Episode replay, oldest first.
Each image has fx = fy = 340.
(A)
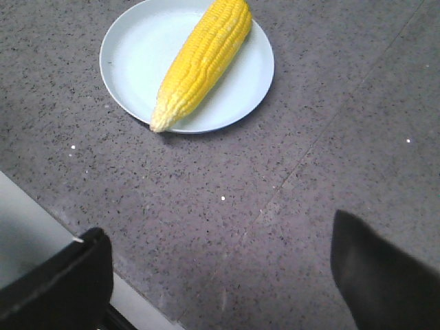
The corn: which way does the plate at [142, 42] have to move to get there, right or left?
right

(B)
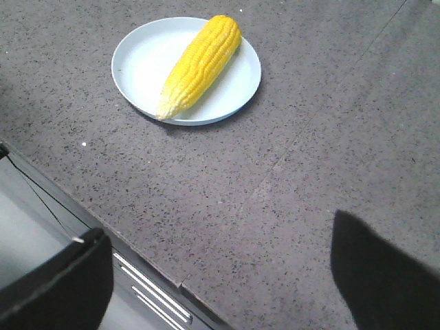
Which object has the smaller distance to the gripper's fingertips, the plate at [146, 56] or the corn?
corn

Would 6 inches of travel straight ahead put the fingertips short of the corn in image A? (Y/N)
Y

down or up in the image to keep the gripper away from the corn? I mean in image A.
down

